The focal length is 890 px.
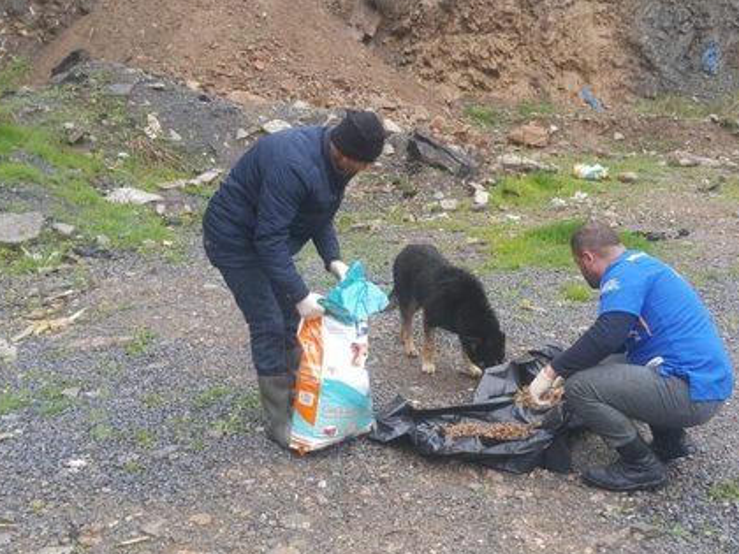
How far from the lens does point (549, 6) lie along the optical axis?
719 inches

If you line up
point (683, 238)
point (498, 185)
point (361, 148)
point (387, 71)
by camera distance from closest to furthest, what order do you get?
point (361, 148) → point (683, 238) → point (498, 185) → point (387, 71)

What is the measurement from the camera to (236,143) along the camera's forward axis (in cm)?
1325

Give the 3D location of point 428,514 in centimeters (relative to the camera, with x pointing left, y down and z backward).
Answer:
(-28, 113, -418)

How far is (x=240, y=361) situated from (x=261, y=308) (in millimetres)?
1554

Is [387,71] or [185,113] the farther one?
[387,71]

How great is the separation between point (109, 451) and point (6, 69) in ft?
48.3

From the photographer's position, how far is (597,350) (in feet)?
13.7

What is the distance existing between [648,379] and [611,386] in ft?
0.58

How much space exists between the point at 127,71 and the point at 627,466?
11829 millimetres

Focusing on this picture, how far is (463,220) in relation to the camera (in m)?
10.9

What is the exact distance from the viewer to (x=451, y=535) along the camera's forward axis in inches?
159

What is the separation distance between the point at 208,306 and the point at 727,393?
14.2 ft

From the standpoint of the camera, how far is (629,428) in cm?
428

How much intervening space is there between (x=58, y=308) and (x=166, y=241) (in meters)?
2.35

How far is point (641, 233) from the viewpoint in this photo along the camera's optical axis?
990 centimetres

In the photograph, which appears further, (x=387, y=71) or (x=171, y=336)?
(x=387, y=71)

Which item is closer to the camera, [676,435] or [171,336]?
[676,435]

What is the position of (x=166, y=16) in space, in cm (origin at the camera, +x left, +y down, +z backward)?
(366, -470, -1620)

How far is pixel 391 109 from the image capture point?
1520 centimetres

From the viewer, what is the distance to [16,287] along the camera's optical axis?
27.2ft

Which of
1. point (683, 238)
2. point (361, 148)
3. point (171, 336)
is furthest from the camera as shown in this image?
point (683, 238)

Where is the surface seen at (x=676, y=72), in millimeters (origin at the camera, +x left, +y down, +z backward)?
(-6400, -4254, -18319)
